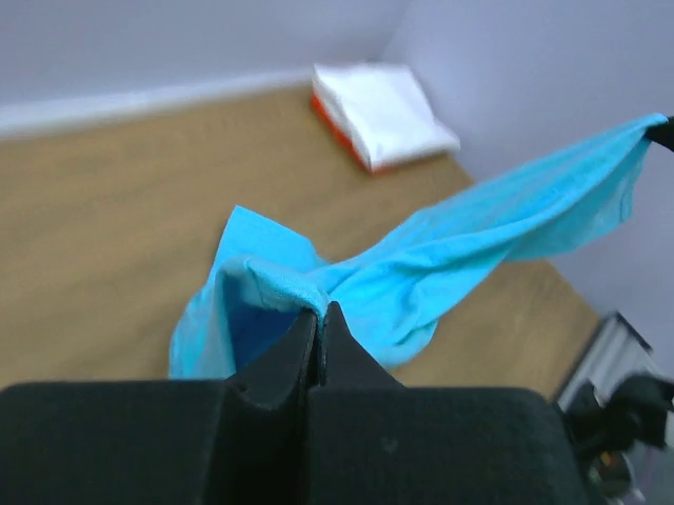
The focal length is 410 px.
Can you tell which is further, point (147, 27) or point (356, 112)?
point (356, 112)

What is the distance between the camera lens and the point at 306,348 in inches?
3.87

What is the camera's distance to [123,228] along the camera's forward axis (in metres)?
0.50

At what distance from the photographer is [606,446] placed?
0.55 meters

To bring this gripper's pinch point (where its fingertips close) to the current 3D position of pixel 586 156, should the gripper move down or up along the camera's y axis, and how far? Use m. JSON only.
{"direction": "up", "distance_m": 0.120}

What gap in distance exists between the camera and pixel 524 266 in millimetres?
778

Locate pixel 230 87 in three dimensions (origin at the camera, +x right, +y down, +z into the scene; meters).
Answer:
(-0.189, -0.293, 0.707)

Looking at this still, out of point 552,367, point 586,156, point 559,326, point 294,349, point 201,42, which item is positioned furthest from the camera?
point 559,326

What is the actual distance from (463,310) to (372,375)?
605mm

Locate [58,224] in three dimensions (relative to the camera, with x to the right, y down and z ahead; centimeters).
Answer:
(-32.3, -3.8, 46.8)

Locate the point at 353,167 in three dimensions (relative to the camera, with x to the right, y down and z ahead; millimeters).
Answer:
(24, -158, 727)

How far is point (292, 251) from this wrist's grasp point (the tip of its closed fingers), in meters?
0.43

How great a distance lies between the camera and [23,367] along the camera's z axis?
1.264ft

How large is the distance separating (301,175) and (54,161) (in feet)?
1.10

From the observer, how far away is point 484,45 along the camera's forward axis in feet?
2.56

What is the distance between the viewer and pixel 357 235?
25.45 inches

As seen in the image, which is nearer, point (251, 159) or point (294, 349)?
point (294, 349)

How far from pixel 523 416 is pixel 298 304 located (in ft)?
0.38

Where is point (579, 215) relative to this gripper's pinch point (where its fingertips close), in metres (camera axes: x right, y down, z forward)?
(0.253, -0.062, 0.272)

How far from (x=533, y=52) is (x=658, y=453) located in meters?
0.71

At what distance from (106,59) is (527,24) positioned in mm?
678

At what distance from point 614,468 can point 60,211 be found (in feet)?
2.73

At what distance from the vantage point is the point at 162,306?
466mm

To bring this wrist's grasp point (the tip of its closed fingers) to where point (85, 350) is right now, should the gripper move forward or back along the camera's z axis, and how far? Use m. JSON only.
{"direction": "forward", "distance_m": 0.264}

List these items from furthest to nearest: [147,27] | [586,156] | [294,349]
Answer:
[147,27] > [586,156] > [294,349]

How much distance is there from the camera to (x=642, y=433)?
1.661 ft

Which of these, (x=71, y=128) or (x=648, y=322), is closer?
(x=71, y=128)
